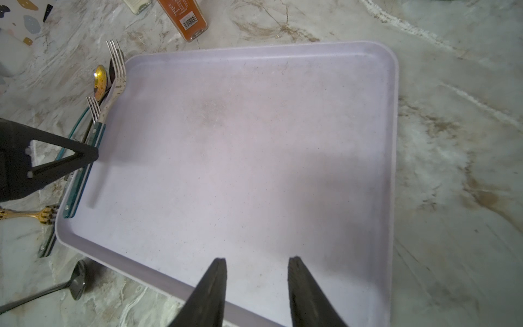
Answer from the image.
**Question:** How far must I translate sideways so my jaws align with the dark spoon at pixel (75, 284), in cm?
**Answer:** To be in line with the dark spoon at pixel (75, 284), the fingertips should slide 21 cm to the left.

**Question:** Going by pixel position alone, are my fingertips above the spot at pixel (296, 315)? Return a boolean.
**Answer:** True.

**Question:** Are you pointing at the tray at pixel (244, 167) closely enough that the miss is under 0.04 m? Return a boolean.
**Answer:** True

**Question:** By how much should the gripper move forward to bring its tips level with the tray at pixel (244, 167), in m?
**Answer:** Along the tool axis, the tray at pixel (244, 167) sits beyond the tool tip by 0.11 m.

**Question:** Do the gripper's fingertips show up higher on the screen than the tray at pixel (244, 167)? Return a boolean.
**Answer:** False.

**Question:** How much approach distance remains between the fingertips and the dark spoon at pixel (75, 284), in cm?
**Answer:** The approach-axis offset between the TCP and the dark spoon at pixel (75, 284) is 6 cm.

